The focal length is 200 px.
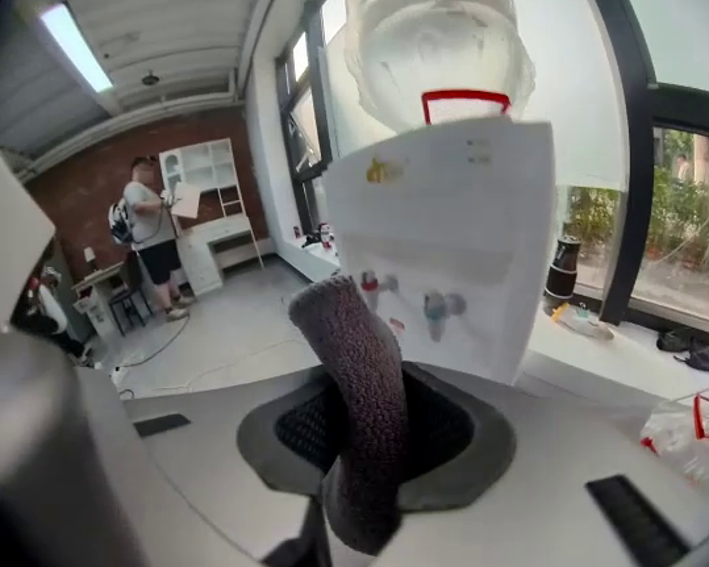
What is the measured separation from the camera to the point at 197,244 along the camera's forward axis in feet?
7.391

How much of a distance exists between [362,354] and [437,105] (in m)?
0.264

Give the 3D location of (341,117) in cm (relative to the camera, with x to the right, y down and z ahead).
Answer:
(-12.6, -119.9, 118.2)

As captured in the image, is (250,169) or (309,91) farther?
(250,169)

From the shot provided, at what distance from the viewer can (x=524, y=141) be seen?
0.088 m

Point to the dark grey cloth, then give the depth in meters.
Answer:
(350, 338), 0.078 meters

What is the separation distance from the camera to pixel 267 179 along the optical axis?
212.9 cm

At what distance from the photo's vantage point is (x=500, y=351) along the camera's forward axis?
18.4cm

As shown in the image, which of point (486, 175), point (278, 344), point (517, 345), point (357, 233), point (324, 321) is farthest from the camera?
point (278, 344)

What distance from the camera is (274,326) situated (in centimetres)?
148.5

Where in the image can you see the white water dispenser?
(451,245)

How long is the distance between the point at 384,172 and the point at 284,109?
99.34 inches

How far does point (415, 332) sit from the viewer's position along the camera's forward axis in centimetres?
30.0

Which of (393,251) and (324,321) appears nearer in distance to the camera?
(324,321)

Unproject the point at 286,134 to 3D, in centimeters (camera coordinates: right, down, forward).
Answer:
(-83.2, -168.6, 191.4)

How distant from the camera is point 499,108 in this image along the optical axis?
14.4cm

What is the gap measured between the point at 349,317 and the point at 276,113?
8.956 ft

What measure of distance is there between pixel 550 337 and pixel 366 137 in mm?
1374

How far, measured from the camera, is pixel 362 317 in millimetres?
81
